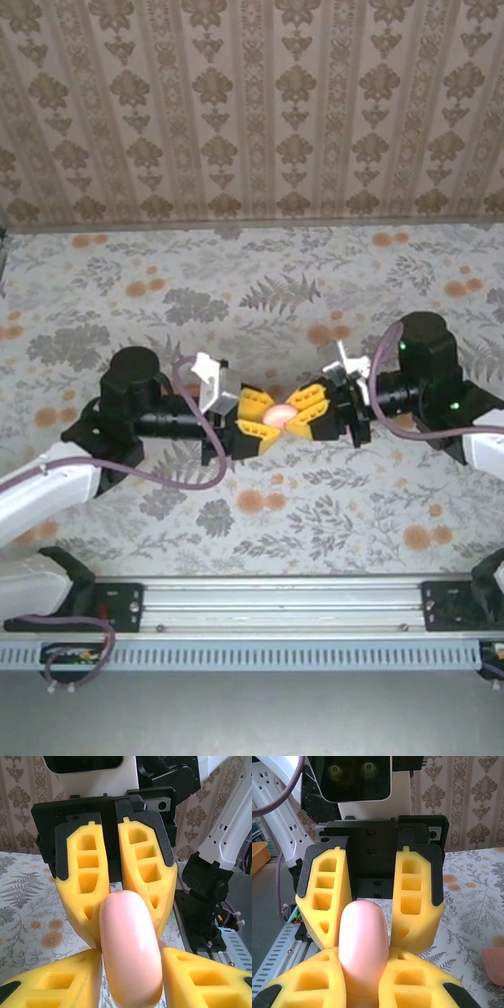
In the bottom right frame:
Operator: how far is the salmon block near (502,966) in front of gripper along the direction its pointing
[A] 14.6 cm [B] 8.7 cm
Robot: [A] 14.6 cm
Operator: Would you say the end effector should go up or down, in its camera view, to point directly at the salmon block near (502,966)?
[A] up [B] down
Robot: [B] down
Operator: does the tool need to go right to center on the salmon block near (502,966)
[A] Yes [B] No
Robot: [A] Yes
